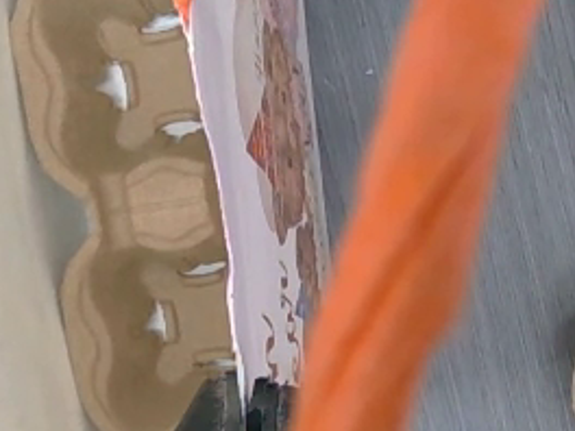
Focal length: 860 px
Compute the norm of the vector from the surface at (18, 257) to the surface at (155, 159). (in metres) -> 0.072 m
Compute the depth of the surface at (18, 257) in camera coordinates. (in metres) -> 0.362 m
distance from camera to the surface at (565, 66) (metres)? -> 0.409 m
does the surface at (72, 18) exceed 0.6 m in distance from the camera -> nope
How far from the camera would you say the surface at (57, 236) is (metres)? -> 0.381 m
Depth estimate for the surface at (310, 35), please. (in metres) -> 0.403 m
